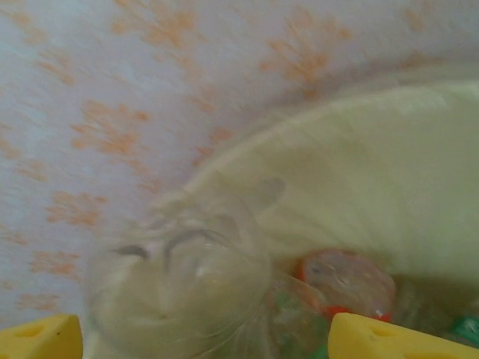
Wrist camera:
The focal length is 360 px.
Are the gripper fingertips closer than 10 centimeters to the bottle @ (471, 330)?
No
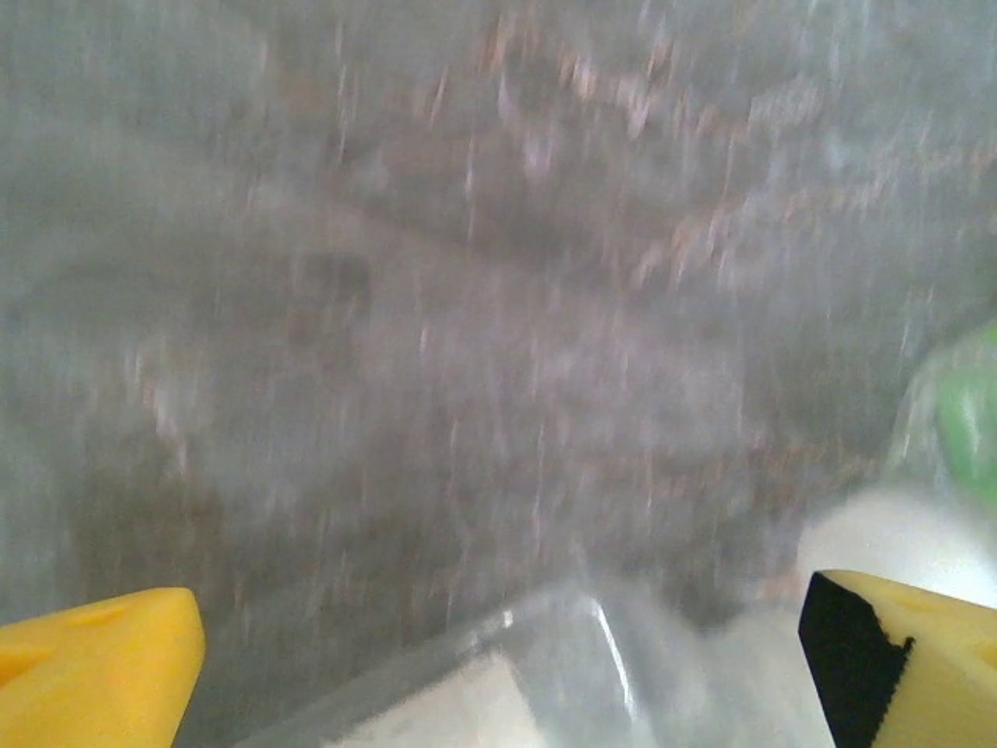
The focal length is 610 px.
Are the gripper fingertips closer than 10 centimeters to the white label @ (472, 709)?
Yes
